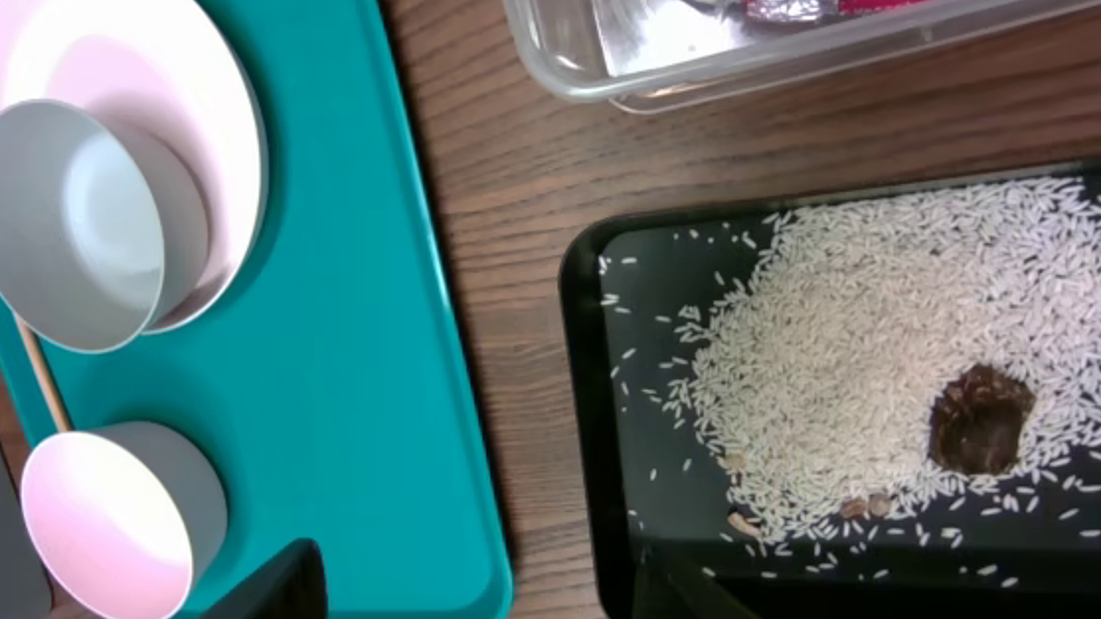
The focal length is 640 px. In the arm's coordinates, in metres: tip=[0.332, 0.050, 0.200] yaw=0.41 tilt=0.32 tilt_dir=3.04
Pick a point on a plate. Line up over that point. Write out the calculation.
Plate: at (119, 50)
Going straight down, the gripper lands at: (609, 300)
Offset right in the image ≈ -0.250 m
Offset up in the image ≈ 0.114 m
Image right, in the arm's axes = (cos(yaw), sin(yaw)) = (cos(0.41), sin(0.41)) = (0.917, 0.399)
Image up, in the arm's axes = (-sin(yaw), cos(yaw)) = (-0.399, 0.917)
Move = offset right × image right + offset up × image up = -0.250 × (0.917, 0.399) + 0.114 × (-0.399, 0.917) = (-0.275, 0.005) m
Goal = tip + move = (0.332, 0.050) + (-0.275, 0.005) = (0.057, 0.055) m
Length of the move = √((-0.275)² + 0.005²) = 0.275 m
Lined up before the move (within 0.02 m)? 0.275 ≥ 0.02, so no
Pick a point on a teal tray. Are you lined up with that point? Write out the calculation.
Teal tray: at (309, 382)
Going straight down, the gripper lands at: (609, 300)
Offset right in the image ≈ -0.156 m
Offset up in the image ≈ -0.055 m
Image right, in the arm's axes = (cos(yaw), sin(yaw)) = (cos(0.41), sin(0.41)) = (0.917, 0.399)
Image up, in the arm's axes = (-sin(yaw), cos(yaw)) = (-0.399, 0.917)
Move = offset right × image right + offset up × image up = -0.156 × (0.917, 0.399) + (-0.055) × (-0.399, 0.917) = (-0.121, -0.113) m
Goal = tip + move = (0.332, 0.050) + (-0.121, -0.113) = (0.211, -0.063) m
Length of the move = √((-0.121)² + (-0.113)²) = 0.166 m
Lined up (within 0.02 m)? 0.166 ≥ 0.02, so no
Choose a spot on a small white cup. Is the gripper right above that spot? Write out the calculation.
Small white cup: at (84, 198)
Going straight down, the gripper lands at: (609, 300)
Offset right in the image ≈ -0.287 m
Offset up in the image ≈ 0.040 m
Image right, in the arm's axes = (cos(yaw), sin(yaw)) = (cos(0.41), sin(0.41)) = (0.917, 0.399)
Image up, in the arm's axes = (-sin(yaw), cos(yaw)) = (-0.399, 0.917)
Move = offset right × image right + offset up × image up = -0.287 × (0.917, 0.399) + 0.040 × (-0.399, 0.917) = (-0.279, -0.078) m
Goal = tip + move = (0.332, 0.050) + (-0.279, -0.078) = (0.053, -0.028) m
Length of the move = √((-0.279)² + (-0.078)²) = 0.290 m
Lined up (within 0.02 m)? 0.290 ≥ 0.02, so no
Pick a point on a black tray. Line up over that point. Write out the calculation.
Black tray: at (931, 618)
Going straight down, the gripper lands at: (609, 300)
Offset right in the image ≈ 0.143 m
Offset up in the image ≈ -0.125 m
Image right, in the arm's axes = (cos(yaw), sin(yaw)) = (cos(0.41), sin(0.41)) = (0.917, 0.399)
Image up, in the arm's axes = (-sin(yaw), cos(yaw)) = (-0.399, 0.917)
Move = offset right × image right + offset up × image up = 0.143 × (0.917, 0.399) + (-0.125) × (-0.399, 0.917) = (0.181, -0.058) m
Goal = tip + move = (0.332, 0.050) + (0.181, -0.058) = (0.513, -0.008) m
Length of the move = √(0.181² + (-0.058)²) = 0.190 m
Lined up before the move (within 0.02 m)? 0.190 ≥ 0.02, so no
